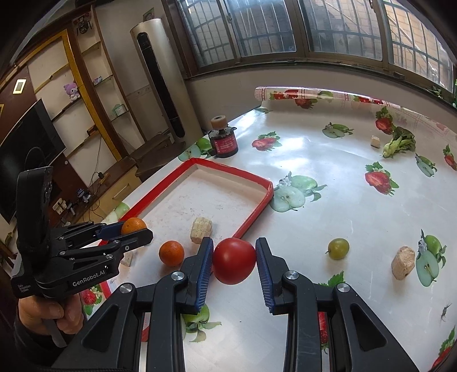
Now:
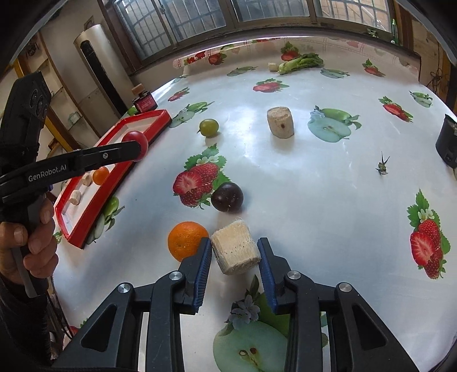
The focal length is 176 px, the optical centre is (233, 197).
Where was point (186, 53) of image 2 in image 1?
[249, 71]
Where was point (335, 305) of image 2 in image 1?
on the gripper
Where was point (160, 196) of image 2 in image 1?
[277, 330]
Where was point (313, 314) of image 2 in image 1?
on the gripper
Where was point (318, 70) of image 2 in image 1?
[413, 157]
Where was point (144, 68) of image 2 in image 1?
[201, 76]
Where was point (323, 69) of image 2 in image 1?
[416, 156]
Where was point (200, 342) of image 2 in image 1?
out of view
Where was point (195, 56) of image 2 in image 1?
[284, 93]
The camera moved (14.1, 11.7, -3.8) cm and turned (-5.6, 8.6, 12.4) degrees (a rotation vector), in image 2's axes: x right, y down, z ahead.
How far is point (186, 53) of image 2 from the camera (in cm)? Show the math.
In image 1: (249, 71)
Lens distortion: too large to triangulate
Depth by eye ~ 114.8 cm
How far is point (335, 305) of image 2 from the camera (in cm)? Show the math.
In image 1: it moves with the camera, so can't triangulate
Depth by eye ~ 6.0 cm
